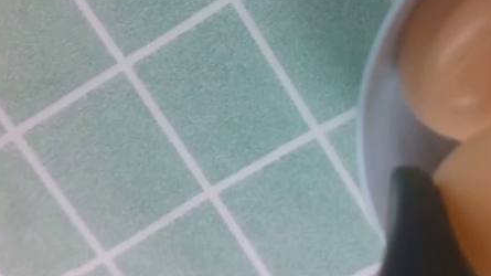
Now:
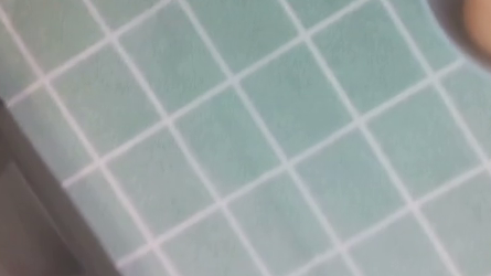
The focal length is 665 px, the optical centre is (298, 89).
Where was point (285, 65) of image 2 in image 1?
[182, 235]
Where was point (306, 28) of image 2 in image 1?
[211, 184]
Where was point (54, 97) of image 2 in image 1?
out of view
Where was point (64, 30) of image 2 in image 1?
out of view
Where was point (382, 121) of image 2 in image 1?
out of view
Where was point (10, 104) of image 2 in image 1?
out of view
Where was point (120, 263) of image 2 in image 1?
out of view
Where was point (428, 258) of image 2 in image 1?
out of view
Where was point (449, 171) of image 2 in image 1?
out of view
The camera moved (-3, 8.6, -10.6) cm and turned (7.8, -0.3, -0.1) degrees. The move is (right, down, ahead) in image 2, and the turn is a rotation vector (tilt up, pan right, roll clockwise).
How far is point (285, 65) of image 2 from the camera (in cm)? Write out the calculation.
Same point in image 1: (182, 235)
Lens distortion: small
Corrected for the turn = (182, 235) rotated by (-7.8, 0.3, 0.1) degrees = (181, 333)
Shift in y = 333 - 65 = 268 px
Pixels from centre = 333 - 89 = 244 px
Depth = (focal length * move down - pixels from centre * move ahead) / shift = (665 * 8.6 - 244 * (-10.6)) / 268 = (5719 - (-2586.4)) / 268 = 8305.4 / 268 = 31.0 cm
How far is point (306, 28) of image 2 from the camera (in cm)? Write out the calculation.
Same point in image 1: (211, 184)
Lens distortion: small
Corrected for the turn = (211, 184) rotated by (-7.8, 0.3, 0.1) degrees = (212, 279)
Shift in y = 279 - 28 = 251 px
Pixels from centre = 279 - 89 = 190 px
Depth = (focal length * move down - pixels from centre * move ahead) / shift = (665 * 8.6 - 190 * (-10.6)) / 251 = (5719 - (-2014)) / 251 = 7733 / 251 = 30.8 cm
